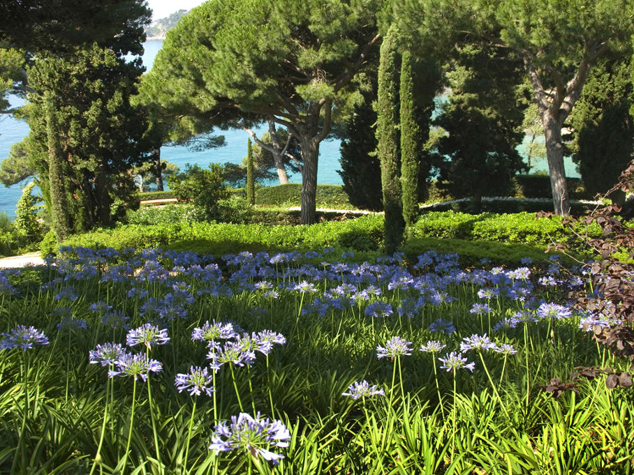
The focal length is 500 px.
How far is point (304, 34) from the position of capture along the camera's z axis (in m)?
15.7

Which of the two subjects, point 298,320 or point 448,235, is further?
point 448,235

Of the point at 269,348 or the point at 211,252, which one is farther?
the point at 211,252

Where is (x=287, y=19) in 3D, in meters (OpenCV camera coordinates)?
(-0.86, -6.35, 14.56)

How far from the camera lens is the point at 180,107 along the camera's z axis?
52.4ft

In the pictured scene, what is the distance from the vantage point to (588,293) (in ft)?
11.7

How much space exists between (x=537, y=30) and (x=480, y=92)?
4.97 metres

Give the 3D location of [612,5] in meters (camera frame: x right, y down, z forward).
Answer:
(6.14, -4.84, 10.23)

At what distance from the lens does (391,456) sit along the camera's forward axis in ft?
6.57

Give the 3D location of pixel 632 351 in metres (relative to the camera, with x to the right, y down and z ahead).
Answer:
(1.44, 0.52, 2.24)

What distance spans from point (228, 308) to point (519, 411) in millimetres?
2256

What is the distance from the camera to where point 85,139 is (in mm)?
13855

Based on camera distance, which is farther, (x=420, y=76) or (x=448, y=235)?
(x=420, y=76)

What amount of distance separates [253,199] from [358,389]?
2166 centimetres

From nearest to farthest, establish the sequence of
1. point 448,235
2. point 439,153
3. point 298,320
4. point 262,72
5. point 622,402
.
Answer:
point 622,402, point 298,320, point 448,235, point 262,72, point 439,153

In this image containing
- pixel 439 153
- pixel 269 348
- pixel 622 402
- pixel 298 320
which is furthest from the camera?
pixel 439 153

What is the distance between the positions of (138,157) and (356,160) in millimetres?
7622

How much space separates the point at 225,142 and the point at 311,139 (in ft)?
57.9

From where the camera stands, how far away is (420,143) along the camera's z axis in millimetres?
16238

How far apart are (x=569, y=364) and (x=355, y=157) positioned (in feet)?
52.1

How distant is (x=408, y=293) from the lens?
14.6 feet

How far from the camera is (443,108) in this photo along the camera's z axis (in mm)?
17991

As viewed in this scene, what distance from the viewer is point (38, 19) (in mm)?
6313
